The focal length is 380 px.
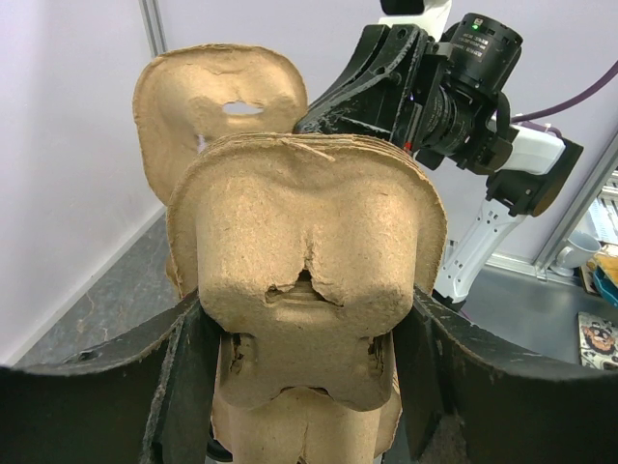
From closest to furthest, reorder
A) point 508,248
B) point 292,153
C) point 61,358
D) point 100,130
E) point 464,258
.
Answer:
1. point 292,153
2. point 464,258
3. point 61,358
4. point 100,130
5. point 508,248

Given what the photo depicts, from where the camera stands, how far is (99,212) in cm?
87.9

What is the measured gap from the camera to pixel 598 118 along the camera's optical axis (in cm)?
70.9

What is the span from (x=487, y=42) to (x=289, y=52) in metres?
0.604

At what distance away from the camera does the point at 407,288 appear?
0.111 m

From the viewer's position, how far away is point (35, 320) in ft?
2.553

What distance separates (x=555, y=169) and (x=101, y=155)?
88.4 cm

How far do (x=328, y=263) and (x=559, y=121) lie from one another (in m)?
0.816

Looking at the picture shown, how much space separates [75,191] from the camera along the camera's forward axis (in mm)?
802

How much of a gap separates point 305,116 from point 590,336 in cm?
87.4

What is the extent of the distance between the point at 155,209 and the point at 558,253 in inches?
41.71

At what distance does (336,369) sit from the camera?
0.411 feet

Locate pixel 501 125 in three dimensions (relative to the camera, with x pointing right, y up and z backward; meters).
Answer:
(0.187, 0.108, -0.376)

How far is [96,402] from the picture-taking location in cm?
5.4

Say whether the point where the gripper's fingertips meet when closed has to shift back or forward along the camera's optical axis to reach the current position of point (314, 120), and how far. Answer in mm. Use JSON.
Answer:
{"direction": "forward", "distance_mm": 103}

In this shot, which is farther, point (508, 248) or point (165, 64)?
point (508, 248)

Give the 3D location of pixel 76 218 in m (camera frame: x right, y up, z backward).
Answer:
(-0.520, 0.031, -0.821)

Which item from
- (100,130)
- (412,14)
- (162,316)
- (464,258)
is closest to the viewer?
(162,316)

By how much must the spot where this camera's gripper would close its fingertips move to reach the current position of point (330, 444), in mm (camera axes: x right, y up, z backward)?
(8, -66, -2)

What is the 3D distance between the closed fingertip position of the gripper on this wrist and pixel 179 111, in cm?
11.9

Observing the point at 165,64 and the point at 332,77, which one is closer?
the point at 165,64

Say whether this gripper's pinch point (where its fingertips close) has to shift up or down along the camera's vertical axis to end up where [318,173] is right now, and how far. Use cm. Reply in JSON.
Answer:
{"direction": "up", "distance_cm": 3.8}

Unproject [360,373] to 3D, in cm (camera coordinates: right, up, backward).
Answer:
(1.5, -4.7, -12.6)

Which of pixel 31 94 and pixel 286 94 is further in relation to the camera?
pixel 31 94

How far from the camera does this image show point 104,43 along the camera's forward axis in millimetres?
779

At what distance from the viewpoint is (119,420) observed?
0.060m

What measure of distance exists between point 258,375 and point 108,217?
0.922 m
